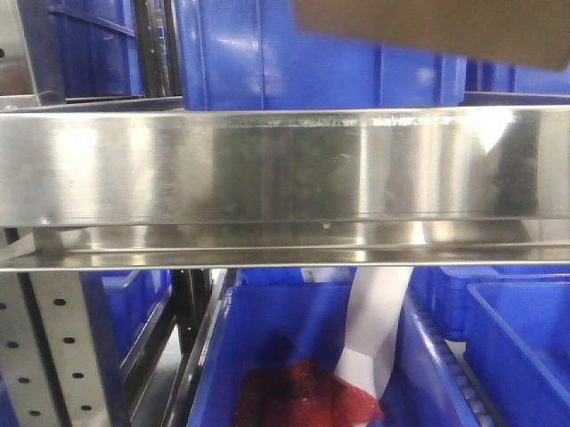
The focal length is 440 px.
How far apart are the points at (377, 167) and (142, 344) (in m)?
0.871
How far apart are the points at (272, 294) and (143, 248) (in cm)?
60.2
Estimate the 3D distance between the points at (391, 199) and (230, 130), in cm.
10.6
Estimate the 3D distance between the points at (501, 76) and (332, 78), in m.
0.291
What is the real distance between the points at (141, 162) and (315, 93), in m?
0.297
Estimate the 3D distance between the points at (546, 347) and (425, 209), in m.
0.863
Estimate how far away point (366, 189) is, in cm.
26.8
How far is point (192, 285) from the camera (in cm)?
121.2
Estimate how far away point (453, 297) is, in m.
0.971
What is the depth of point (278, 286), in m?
0.930
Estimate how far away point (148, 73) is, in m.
1.025
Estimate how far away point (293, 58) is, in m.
0.502
